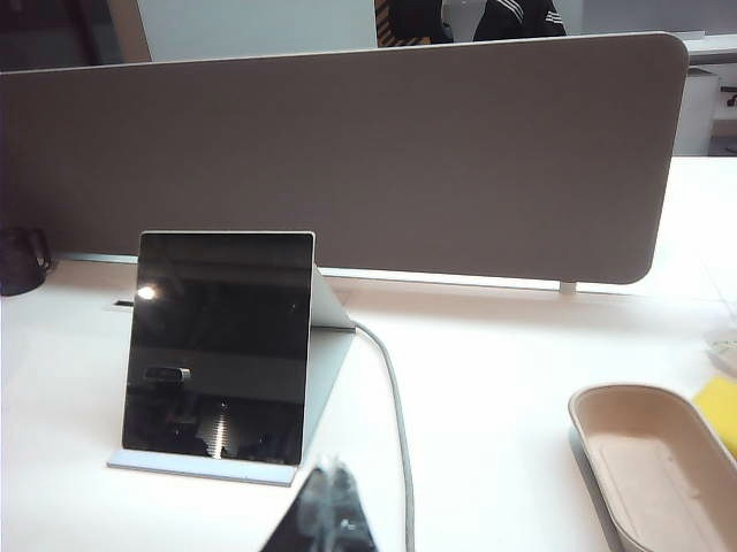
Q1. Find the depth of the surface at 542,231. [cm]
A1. Approx. 70.4 centimetres

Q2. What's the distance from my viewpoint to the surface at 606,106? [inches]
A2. Approx. 23.8 inches

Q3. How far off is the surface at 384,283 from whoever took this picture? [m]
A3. Approx. 0.821 metres

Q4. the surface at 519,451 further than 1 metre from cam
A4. No

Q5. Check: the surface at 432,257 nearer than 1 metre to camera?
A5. Yes

